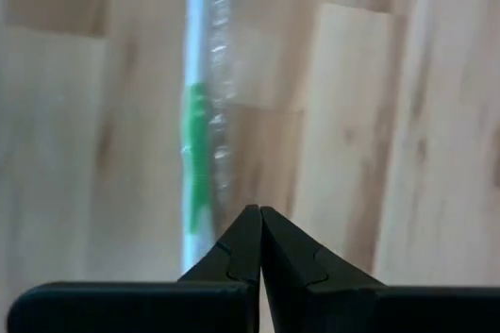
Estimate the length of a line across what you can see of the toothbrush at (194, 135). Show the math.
Physical span: about 1.0 cm
Edges: (182, 135), (207, 135)
Apparent span = 207 - 182 = 25 px
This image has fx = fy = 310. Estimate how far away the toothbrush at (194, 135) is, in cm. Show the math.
Distance from the camera = focal length * physical span / apparent span = 310 * 1.0 / 25 = 12.4 cm
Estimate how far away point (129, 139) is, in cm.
12.5
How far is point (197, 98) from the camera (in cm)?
12.8
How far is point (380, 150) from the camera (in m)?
0.142
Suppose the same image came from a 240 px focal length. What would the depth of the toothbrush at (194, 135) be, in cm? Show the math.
Distance from the camera = focal length * physical span / apparent span = 240 * 1.0 / 25 = 9.6 cm
